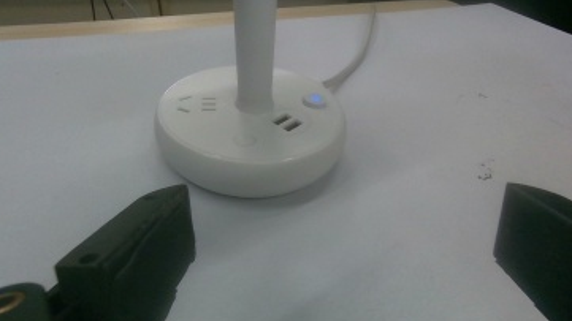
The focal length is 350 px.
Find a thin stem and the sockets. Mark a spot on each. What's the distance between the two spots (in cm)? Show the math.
Thin stem: pixel (255, 48), depth ≈ 18.3 cm
Sockets: pixel (287, 124), depth ≈ 20.5 cm
Gap in the image plane ≈ 4.0 cm
Depth gap = 20.5 - 18.3 = 2.2 cm
Straight-line distance = √(gap in the image plane² + depth gap²) = √(4.0² + 2.2²) = 4.6 cm
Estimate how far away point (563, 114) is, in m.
0.324
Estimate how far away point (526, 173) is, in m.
0.248
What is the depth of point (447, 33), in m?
0.455
